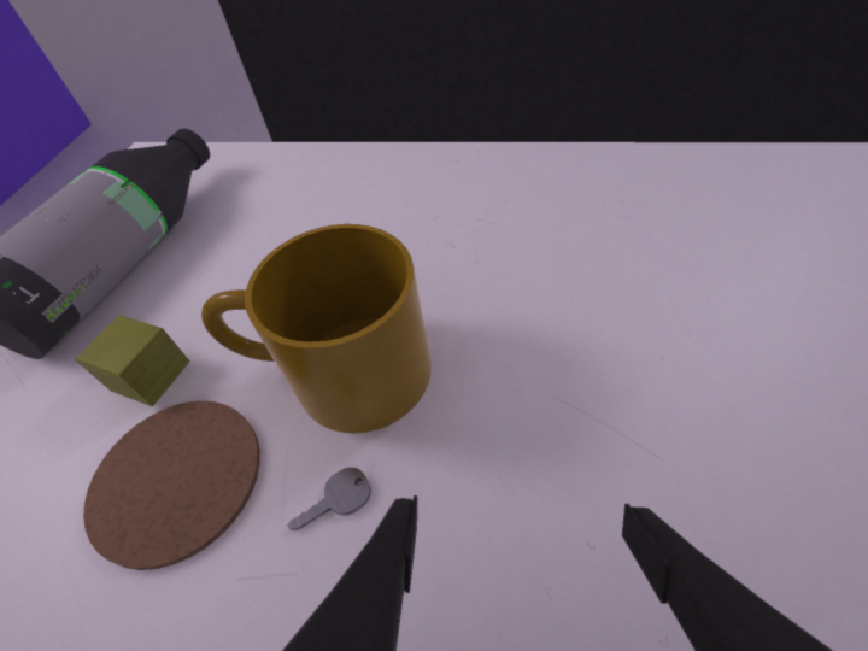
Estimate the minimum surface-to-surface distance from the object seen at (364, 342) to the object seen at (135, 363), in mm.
approximately 35 mm
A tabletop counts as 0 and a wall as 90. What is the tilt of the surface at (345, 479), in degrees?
approximately 0°
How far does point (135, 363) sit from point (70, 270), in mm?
approximately 90 mm
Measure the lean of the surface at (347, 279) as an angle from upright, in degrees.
approximately 0°
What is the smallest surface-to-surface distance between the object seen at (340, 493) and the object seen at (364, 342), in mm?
approximately 20 mm
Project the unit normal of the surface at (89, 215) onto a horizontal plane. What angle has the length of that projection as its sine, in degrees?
approximately 42°
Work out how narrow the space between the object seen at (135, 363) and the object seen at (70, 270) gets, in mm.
approximately 44 mm
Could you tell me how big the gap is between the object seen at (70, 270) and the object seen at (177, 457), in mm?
approximately 84 mm
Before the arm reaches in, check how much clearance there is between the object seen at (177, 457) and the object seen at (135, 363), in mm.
approximately 8 mm
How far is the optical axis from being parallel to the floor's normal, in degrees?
approximately 40°
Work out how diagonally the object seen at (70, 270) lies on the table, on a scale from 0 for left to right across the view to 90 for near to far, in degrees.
approximately 70°
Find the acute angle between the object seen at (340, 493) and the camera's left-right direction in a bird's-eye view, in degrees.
approximately 32°
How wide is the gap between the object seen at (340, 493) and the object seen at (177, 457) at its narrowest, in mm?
approximately 26 mm
